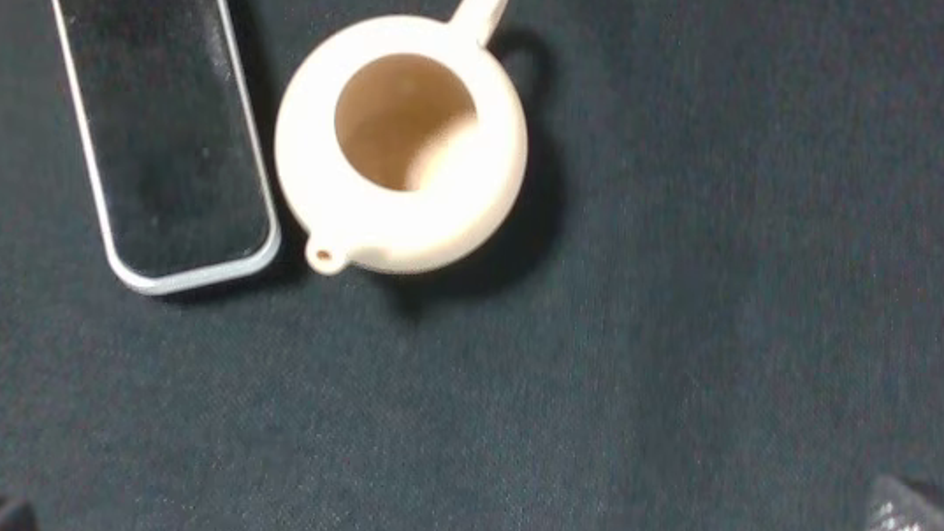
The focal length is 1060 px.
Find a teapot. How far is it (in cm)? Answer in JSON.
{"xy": [401, 148], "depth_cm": 39.5}
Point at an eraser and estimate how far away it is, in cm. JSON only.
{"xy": [162, 102], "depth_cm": 37.3}
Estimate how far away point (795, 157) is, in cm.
41.5
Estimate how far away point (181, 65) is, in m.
0.376
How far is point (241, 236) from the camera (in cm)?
36.8
